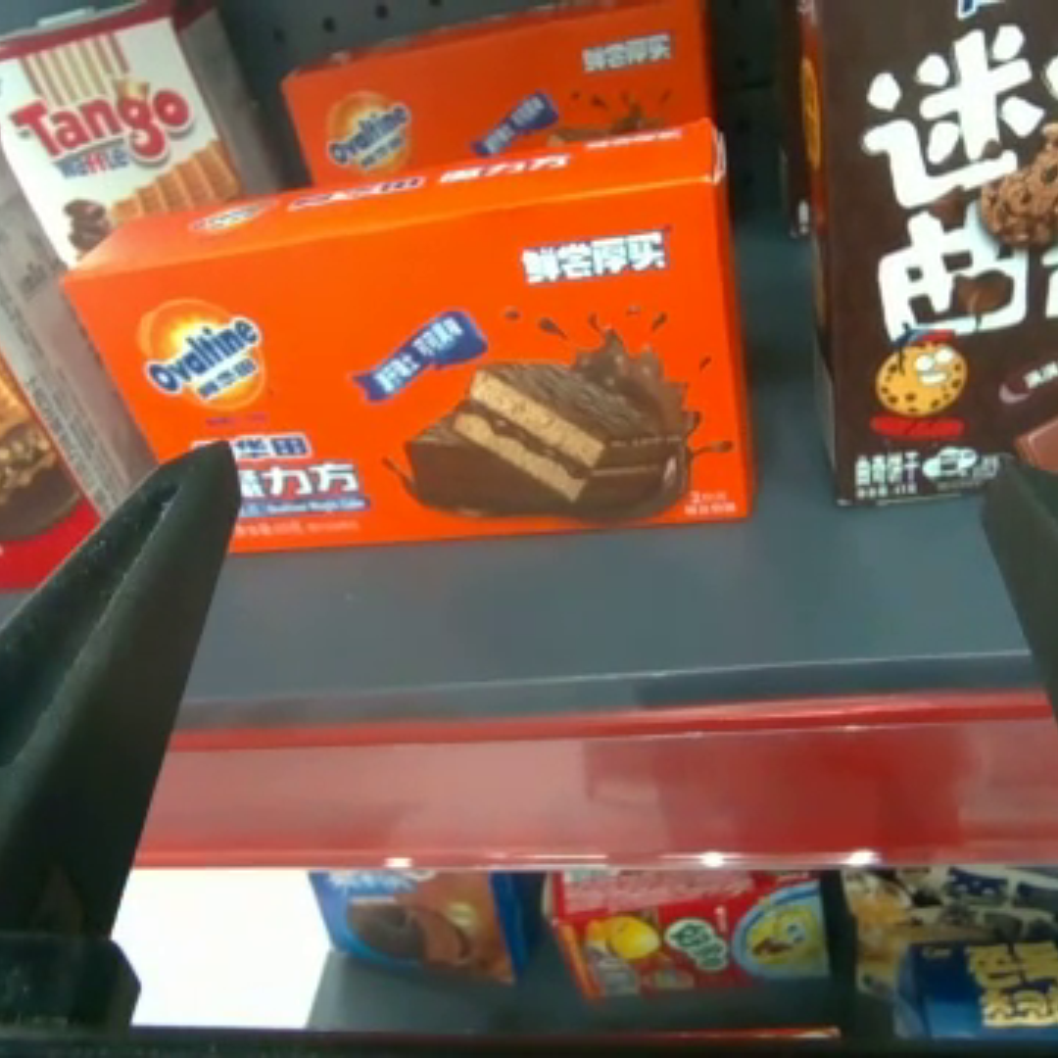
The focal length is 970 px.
Input: For my lab report, what is the width of the orange cake box at (439, 336)? [cm] No need to be exact. Spell it out.
Output: Ten centimetres.
Input: Need to know how long the orange cake box at (439, 336) is before moving on. [cm] No need to be exact. Spell it out.
Output: Seventeen centimetres.
Input: What's the as-the-crow-flies distance from the brown box at (1041, 142) to the orange cake box at (439, 336)? [cm] No need to be exact. Spell it out.
Output: Fifteen centimetres.
Input: From the camera's point of view, is the brown box at (1041, 142) or the orange cake box at (439, 336) farther away?
Output: The orange cake box.
